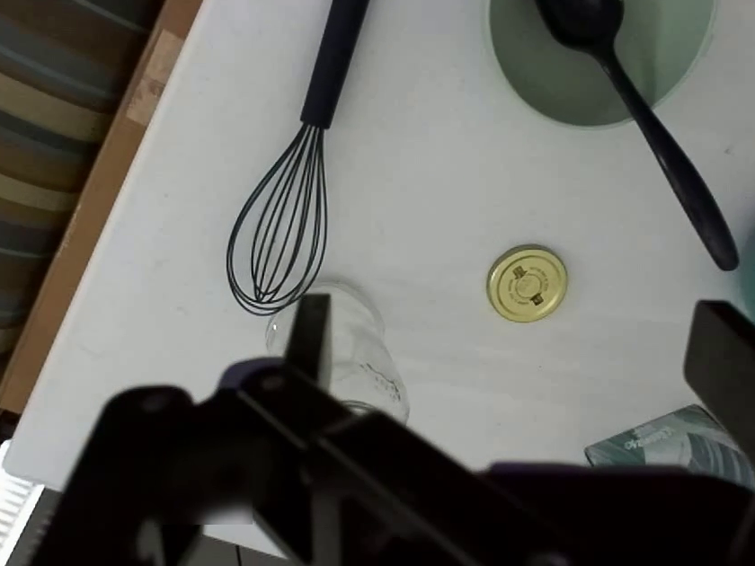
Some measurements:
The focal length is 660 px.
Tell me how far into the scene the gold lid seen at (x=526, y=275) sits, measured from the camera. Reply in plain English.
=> The gold lid seen at (x=526, y=275) has a depth from the camera of 20.7 inches.
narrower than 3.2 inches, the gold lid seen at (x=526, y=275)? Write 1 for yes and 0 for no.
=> 1
